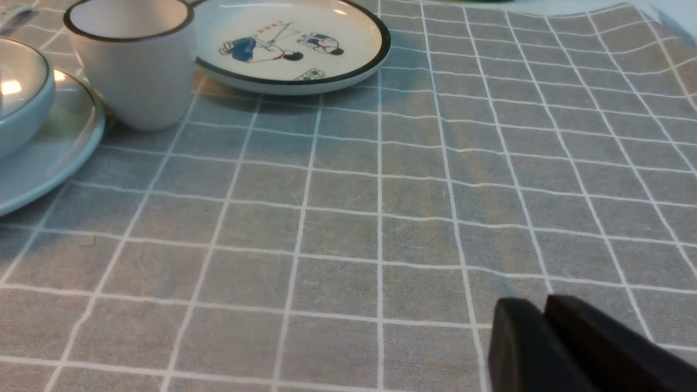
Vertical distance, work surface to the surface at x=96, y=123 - 2 cm
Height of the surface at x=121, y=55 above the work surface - 7 cm
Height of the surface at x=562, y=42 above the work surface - 0 cm
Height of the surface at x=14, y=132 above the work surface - 4 cm
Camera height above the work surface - 22 cm
